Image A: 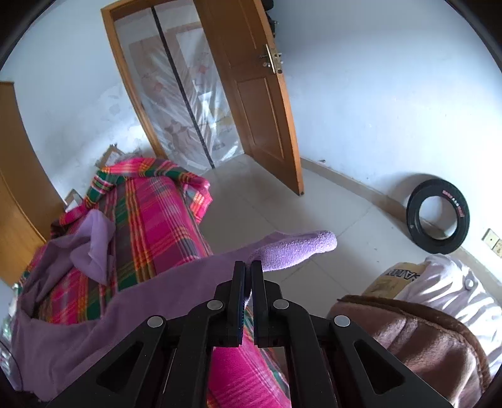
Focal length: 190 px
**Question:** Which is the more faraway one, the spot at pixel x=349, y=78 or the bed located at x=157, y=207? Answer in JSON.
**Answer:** {"value": "spot at pixel x=349, y=78"}

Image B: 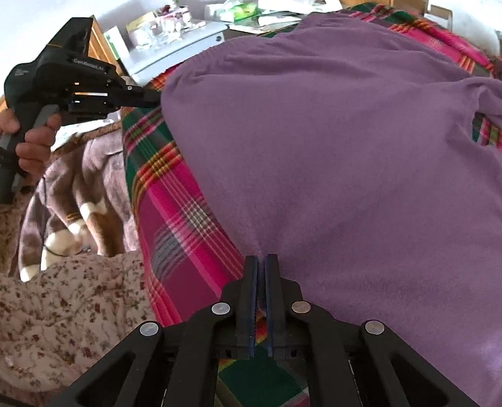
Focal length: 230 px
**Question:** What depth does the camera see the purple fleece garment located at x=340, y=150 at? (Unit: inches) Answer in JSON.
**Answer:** {"value_in": 5.6}

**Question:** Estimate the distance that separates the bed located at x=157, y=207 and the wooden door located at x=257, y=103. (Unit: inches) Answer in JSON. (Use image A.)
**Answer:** {"value_in": 46.7}

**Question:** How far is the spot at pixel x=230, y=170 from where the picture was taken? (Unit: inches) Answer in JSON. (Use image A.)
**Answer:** {"value_in": 74.1}

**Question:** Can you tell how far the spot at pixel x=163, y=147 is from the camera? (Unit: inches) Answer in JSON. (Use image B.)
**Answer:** {"value_in": 7.9}

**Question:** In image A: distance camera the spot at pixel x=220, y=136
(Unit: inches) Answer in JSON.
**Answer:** {"value_in": 74.9}

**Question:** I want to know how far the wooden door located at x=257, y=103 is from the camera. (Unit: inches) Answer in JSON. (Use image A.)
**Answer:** {"value_in": 47.1}

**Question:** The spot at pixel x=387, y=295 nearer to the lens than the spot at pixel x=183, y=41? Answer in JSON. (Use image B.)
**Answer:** {"value": true}

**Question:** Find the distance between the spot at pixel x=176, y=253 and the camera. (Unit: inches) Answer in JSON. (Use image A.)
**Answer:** {"value_in": 8.7}

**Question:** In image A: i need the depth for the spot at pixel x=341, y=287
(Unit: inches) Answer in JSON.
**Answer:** {"value_in": 31.0}

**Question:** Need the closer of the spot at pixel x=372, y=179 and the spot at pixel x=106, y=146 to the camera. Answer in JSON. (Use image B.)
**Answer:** {"value": "spot at pixel x=372, y=179"}

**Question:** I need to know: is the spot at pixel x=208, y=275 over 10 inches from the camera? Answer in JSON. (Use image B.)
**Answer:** {"value": false}

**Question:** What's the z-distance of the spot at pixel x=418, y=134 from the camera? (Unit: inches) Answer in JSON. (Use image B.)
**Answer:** {"value_in": 5.2}

